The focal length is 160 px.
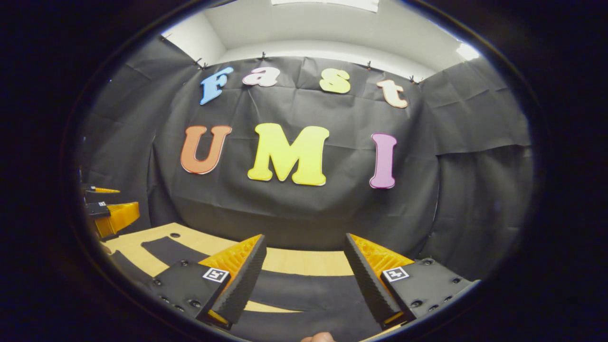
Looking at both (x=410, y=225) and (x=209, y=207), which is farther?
(x=410, y=225)

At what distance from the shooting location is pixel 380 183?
26.70 inches

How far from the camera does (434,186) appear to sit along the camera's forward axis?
27.57 inches

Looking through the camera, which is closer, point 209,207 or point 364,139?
point 209,207

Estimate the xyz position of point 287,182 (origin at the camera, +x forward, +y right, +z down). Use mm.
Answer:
(651, -77, 36)

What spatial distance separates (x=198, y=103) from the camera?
600 mm

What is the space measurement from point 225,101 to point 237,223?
2.324 feet

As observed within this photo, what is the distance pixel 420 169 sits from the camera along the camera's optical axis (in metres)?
0.729

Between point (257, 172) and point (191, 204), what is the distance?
1.284 ft

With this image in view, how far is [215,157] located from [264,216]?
383 millimetres

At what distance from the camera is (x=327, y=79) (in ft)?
2.461

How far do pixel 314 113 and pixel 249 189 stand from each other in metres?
0.519

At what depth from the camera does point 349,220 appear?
2.187 feet

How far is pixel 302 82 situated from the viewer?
2.380 ft

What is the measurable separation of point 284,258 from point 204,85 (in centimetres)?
113.8

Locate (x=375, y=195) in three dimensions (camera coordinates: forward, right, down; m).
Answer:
(0.683, 0.345, 0.113)

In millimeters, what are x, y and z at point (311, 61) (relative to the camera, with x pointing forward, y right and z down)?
(757, 45, -883)

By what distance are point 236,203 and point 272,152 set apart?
308 millimetres

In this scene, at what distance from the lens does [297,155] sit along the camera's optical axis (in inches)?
25.96

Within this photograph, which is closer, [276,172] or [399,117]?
[276,172]

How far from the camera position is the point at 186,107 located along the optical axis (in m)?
0.571
